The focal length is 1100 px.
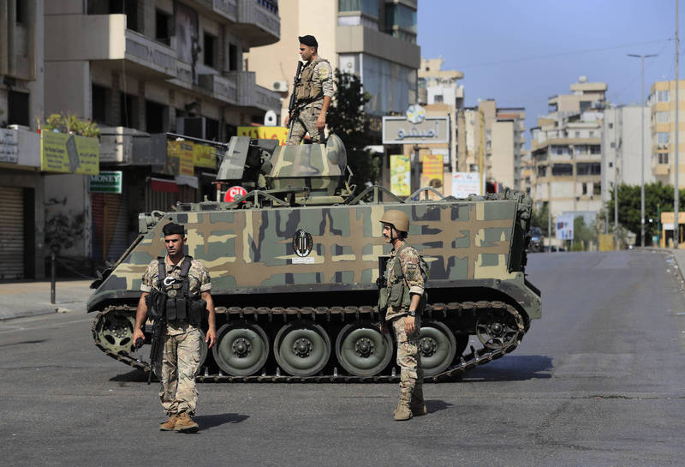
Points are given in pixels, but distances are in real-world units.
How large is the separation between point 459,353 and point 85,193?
2433 cm

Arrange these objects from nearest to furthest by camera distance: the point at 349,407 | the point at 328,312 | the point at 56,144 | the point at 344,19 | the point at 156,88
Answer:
1. the point at 349,407
2. the point at 328,312
3. the point at 56,144
4. the point at 156,88
5. the point at 344,19

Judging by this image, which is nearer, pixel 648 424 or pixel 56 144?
pixel 648 424

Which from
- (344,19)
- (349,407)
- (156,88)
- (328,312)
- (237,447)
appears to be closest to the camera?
(237,447)

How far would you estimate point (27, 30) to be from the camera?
32344mm

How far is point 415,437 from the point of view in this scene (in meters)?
9.13

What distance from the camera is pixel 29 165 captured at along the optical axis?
102 feet

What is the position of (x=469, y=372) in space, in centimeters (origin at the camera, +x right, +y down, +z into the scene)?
(162, 177, 1398)

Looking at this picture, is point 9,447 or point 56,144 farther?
point 56,144

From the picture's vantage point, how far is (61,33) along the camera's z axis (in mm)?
35594

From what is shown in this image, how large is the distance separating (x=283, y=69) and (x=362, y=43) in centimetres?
504

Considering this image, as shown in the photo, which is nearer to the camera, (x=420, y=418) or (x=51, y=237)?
(x=420, y=418)

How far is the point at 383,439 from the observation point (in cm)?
905

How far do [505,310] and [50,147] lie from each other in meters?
21.6

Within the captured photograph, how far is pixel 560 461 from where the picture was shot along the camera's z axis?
26.3 feet

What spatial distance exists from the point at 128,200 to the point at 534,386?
1108 inches

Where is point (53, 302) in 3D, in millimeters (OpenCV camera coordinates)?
(-6700, 1608, 25453)

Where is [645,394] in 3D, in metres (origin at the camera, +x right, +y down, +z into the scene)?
(3.16, 1.68, 11.47)

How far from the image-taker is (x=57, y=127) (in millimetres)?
33031

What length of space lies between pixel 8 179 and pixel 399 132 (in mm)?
36899

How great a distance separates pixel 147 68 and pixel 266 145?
22921mm

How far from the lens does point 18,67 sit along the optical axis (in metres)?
31.8

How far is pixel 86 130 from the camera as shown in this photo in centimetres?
3334
